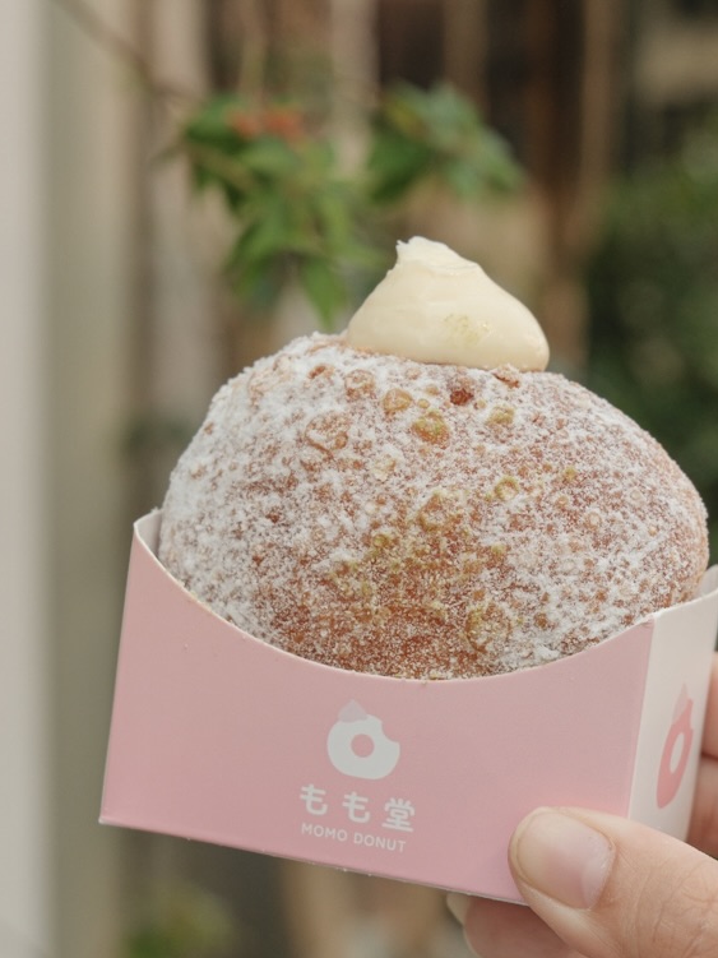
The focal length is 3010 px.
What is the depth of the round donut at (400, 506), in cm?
46.2
